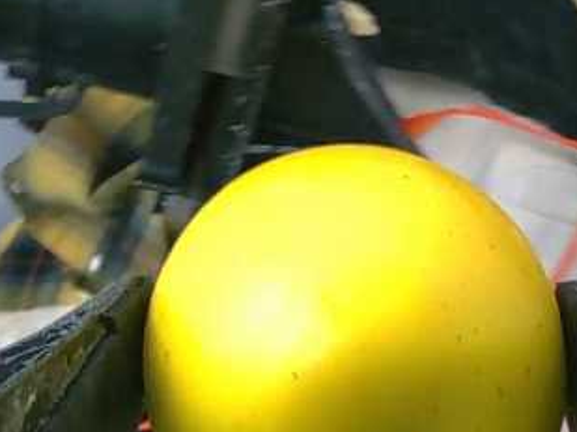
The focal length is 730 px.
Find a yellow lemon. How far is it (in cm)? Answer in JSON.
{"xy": [353, 341], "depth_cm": 10.5}
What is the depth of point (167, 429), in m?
0.12
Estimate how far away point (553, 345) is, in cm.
12.6
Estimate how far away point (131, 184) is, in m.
0.53
